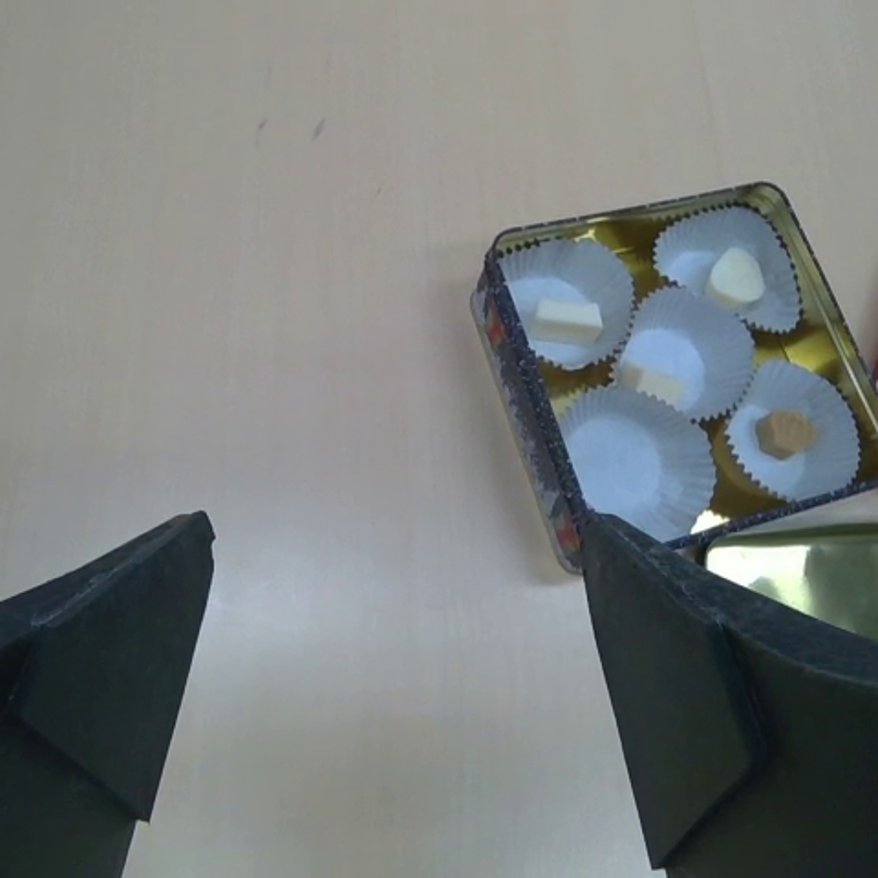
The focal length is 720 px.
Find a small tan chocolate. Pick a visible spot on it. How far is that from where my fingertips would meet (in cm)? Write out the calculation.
Where the fingertips would meet: pixel (395, 527), depth ≈ 14.9 cm
Small tan chocolate: pixel (787, 434), depth ≈ 37.5 cm
Forward = object depth - fingertip depth = 37.5 - 14.9 = 22.6 cm
Right of the fingertips ≈ 19.8 cm
Down from the fingertips ≈ -2.4 cm
Distance = sqrt(forward^2 + right^2 + down^2) = sqrt(22.6^2 + 19.8^2 + (-2.4)^2) = 30.1 cm
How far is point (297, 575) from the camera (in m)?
0.34
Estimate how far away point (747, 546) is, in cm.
37.1
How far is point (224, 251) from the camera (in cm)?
38.9
